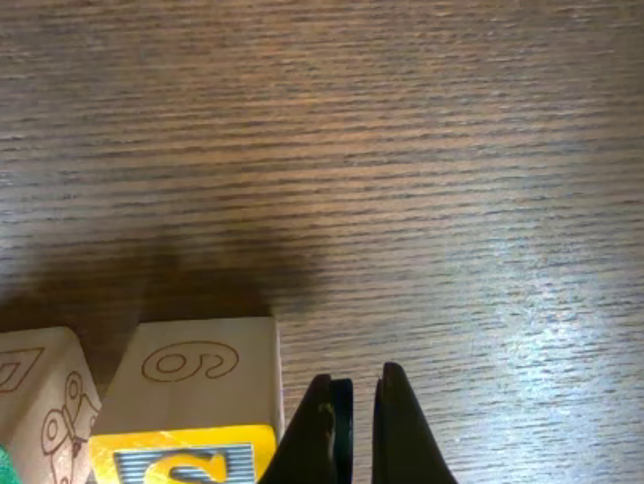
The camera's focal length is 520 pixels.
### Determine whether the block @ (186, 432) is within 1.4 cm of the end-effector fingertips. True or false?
false

